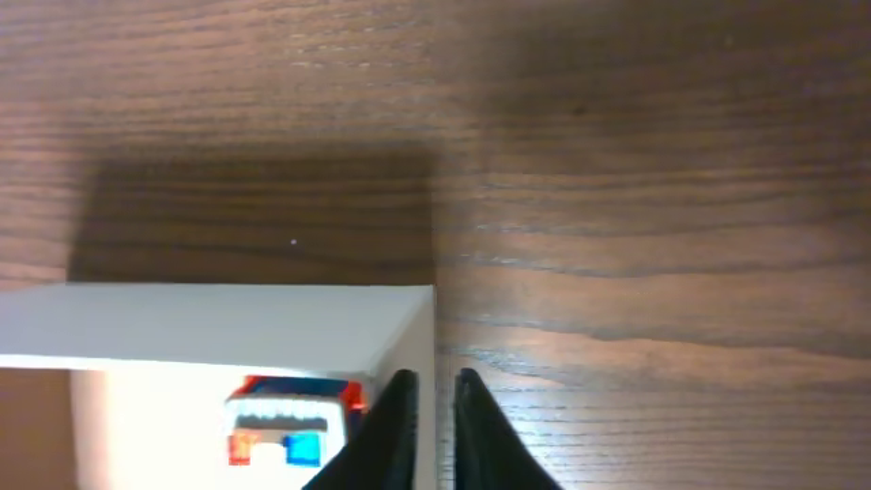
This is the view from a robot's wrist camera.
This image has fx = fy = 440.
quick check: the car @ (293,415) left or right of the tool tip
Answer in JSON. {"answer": "left"}
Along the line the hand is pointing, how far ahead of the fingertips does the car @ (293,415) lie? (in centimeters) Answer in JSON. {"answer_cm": 1.6}
